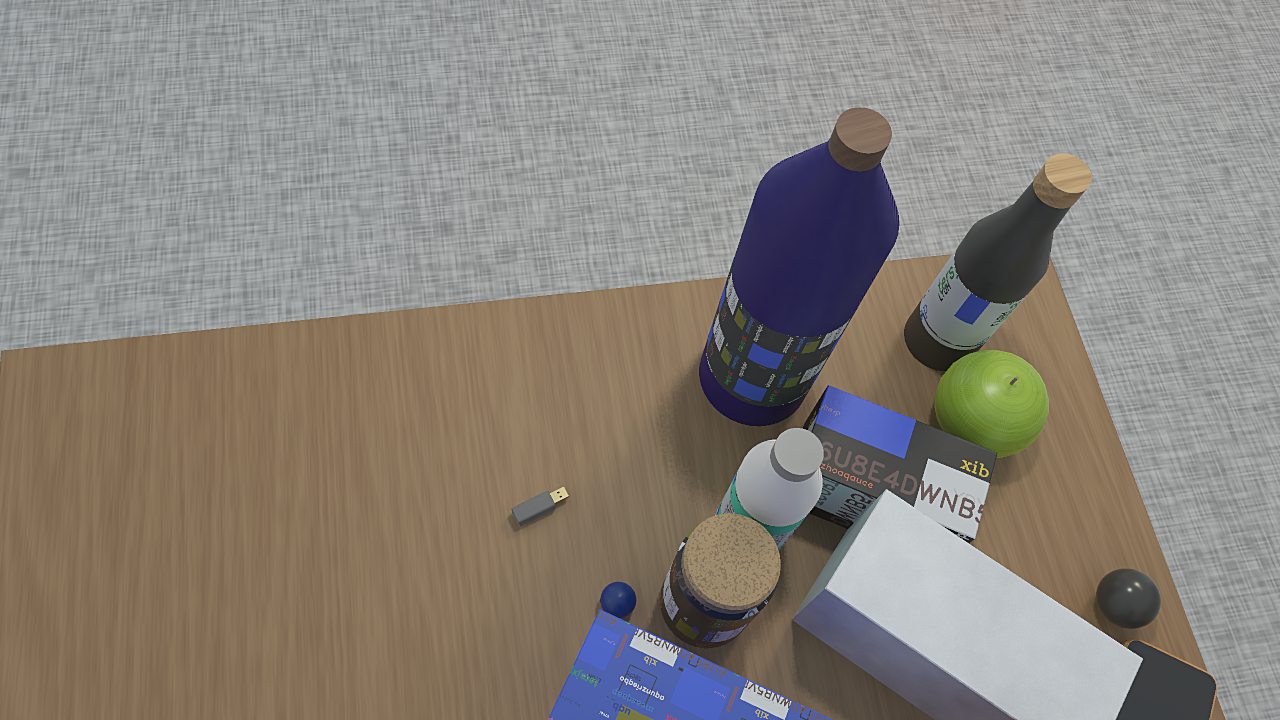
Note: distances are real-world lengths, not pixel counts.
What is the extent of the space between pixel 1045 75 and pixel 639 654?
1593 mm

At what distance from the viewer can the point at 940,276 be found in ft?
2.563

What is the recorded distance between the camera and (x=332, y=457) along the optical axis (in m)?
0.768

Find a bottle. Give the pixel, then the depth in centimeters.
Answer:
[800, 271], 60.2 centimeters

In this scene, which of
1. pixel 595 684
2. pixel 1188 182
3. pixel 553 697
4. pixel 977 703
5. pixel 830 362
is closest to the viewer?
pixel 595 684

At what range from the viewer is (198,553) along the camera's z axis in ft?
2.395

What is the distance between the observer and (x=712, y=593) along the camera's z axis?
0.627 metres

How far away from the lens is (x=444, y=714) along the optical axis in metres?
0.699

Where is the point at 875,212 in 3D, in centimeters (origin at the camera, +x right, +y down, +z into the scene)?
(13.2, -8.3, 58.3)

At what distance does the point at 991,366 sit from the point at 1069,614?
0.188m

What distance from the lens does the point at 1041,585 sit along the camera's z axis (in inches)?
30.49

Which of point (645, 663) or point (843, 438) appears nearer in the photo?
point (645, 663)

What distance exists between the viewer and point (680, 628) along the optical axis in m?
0.705

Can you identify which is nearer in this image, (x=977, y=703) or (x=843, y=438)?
(x=977, y=703)

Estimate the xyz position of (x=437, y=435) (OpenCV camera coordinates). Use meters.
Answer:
(-0.152, 0.057, 0.783)

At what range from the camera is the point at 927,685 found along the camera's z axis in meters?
0.681

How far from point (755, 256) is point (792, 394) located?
165 millimetres

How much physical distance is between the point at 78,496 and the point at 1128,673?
717 millimetres
